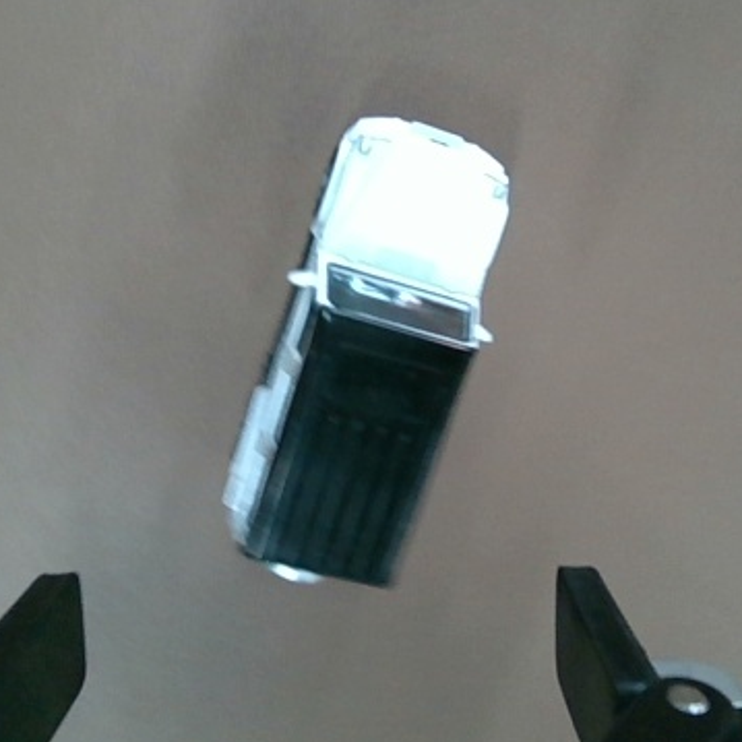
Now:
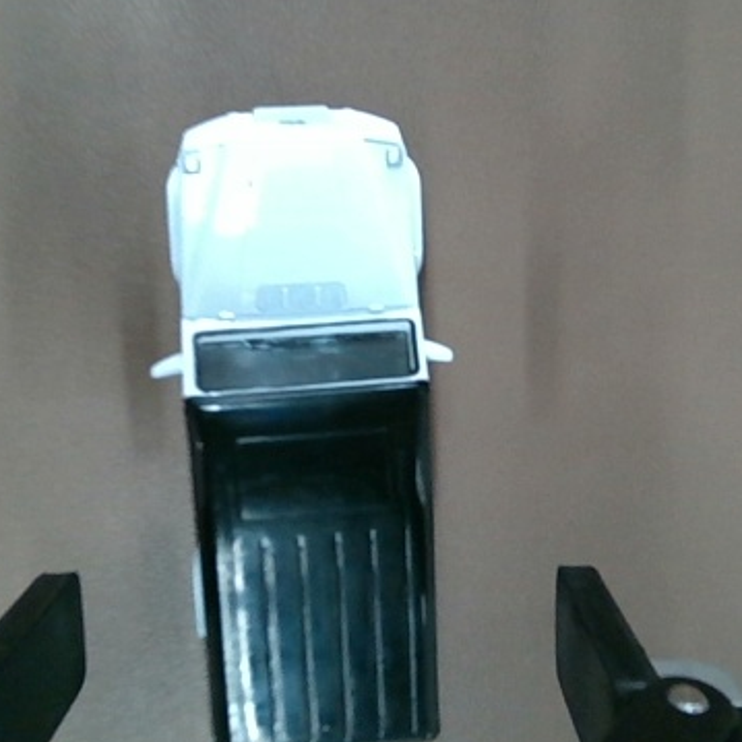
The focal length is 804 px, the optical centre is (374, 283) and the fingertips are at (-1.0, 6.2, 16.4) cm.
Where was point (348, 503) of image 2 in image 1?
[394, 411]
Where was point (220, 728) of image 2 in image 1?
[251, 525]
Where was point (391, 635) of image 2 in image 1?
[389, 507]
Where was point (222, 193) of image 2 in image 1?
[377, 174]
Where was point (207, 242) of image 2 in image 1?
[355, 205]
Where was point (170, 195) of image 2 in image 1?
[339, 159]
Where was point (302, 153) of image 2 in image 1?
[442, 165]
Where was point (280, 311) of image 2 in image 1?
[388, 267]
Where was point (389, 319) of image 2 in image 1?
[457, 299]
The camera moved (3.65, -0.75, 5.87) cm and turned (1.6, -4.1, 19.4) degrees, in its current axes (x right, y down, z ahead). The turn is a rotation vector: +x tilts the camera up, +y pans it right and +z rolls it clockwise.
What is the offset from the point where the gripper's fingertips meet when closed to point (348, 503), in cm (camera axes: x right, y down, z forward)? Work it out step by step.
In image 1: (394, 411)
Lens distortion: small
With the camera's turn undone = (394, 411) rotated by (-1.6, 4.1, -19.4) degrees = (497, 411)
Disparity in x = 497 - 348 = 149 px
Pixels from centre = 497 - 374 = 123 px
Depth = (focal length * move right - pixels from centre * move ahead) / disparity = (804 * 3.65 - 123 * 5.87) / 149 = (2934.6 - 722.01) / 149 = 2212.59 / 149 = 14.8 cm
Right of the camera = (x - centre x) * depth / focal length = (348 - 374) * 14.8 / 804 = -0.5 cm
Down from the camera = (y - centre y) * depth / focal length = (503 - 283) * 14.8 / 804 = 4.0 cm
Offset = (right, down, depth) - fingertips = (-0.5, 4.0, 14.8) - (-1.0, 6.2, 16.4) = (0.5, -2.2, -1.6) cm
Would the fingertips close on that exact spot? no
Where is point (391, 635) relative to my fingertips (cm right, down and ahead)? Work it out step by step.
In image 1: (389, 507)
Lens distortion: small
With the camera's turn undone = (389, 507) rotated by (-1.6, 4.1, -19.4) degrees = (525, 505)
Disparity in x = 525 - 391 = 134 px
Pixels from centre = 525 - 374 = 151 px
Depth = (focal length * move right - pixels from centre * move ahead) / disparity = (804 * 3.65 - 151 * 5.87) / 134 = (2934.6 - 886.37) / 134 = 2048.23 / 134 = 15.3 cm
Right of the camera = (x - centre x) * depth / focal length = (391 - 374) * 15.3 / 804 = 0.3 cm
Down from the camera = (y - centre y) * depth / focal length = (635 - 283) * 15.3 / 804 = 6.7 cm
Offset = (right, down, depth) - fingertips = (0.3, 6.7, 15.3) - (-1.0, 6.2, 16.4) = (1.3, 0.5, -1.1) cm
Would the fingertips close on that exact spot? yes
